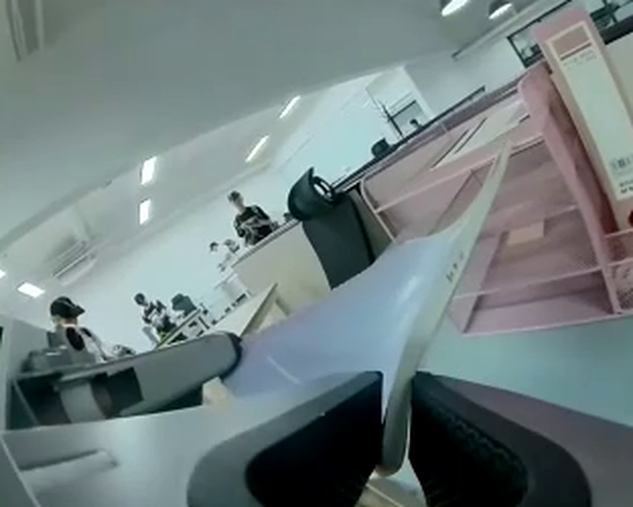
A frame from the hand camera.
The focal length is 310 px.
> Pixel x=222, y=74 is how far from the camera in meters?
2.73m
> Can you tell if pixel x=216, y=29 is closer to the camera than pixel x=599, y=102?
No
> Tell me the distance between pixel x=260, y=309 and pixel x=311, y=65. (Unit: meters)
3.01m
